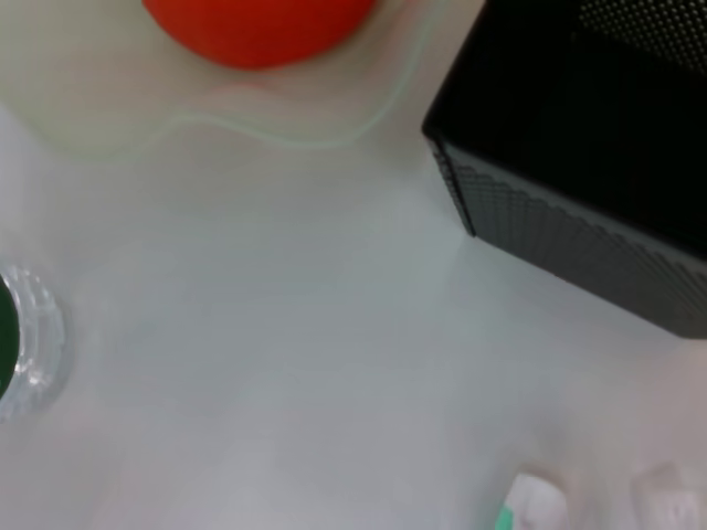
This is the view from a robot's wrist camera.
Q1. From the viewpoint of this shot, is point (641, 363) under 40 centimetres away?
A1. yes

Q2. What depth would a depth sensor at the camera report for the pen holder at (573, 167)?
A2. Approximately 20.3 centimetres.

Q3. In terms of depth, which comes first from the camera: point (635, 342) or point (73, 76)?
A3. Going with point (635, 342).

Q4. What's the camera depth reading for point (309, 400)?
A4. Maybe 21.4 centimetres.

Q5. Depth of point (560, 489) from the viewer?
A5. 19.5 centimetres, roughly.

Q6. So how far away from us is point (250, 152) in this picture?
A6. Its depth is about 22.9 centimetres.

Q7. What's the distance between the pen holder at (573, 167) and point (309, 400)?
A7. Just about 10.9 centimetres.

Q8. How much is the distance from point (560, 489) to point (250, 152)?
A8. Roughly 14.5 centimetres.

